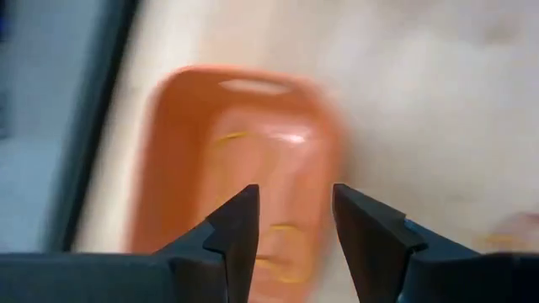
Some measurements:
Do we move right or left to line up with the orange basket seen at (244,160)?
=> left
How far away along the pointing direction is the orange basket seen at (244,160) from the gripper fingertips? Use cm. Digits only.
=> 8.0
